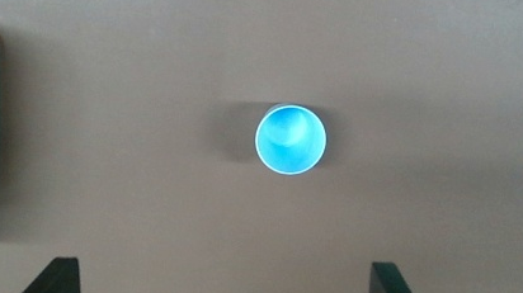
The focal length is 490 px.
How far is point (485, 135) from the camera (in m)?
0.627
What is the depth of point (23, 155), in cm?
62.3
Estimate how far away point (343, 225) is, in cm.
64.4
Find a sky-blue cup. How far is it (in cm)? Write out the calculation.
Location: (291, 135)
Endpoints: (290, 104), (290, 174)
Size in pixels = 174 - 104 = 70 px
Real size: about 8.7 cm
Distance = focal length * real size / size in pixels = 490 * 8.7 / 70 = 60.9 cm
